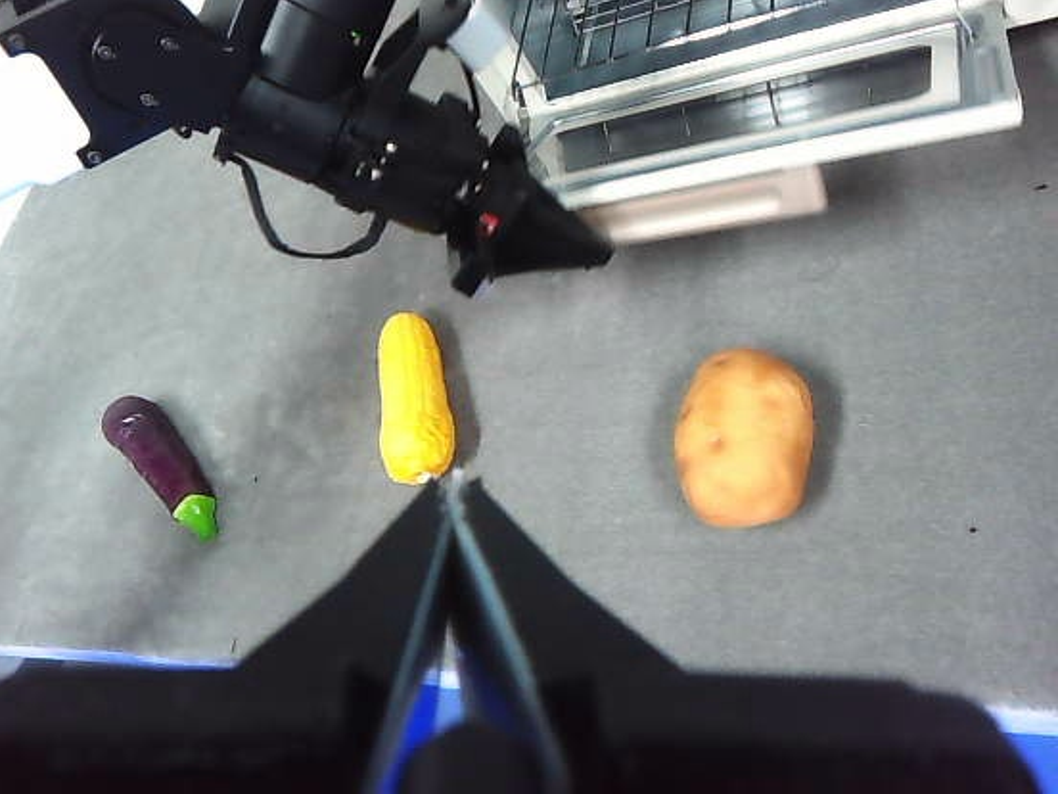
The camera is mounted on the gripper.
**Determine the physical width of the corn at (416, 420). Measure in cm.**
Close to 4.1 centimeters.

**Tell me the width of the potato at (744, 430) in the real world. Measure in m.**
Somewhere near 0.061 meters.

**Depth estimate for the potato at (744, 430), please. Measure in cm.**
Close to 39.6 centimeters.

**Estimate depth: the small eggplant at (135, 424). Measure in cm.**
Somewhere near 65.3 centimeters.

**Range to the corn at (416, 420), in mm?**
It's about 516 millimeters away.

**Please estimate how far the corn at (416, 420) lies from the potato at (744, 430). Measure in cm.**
approx 19.7 centimeters

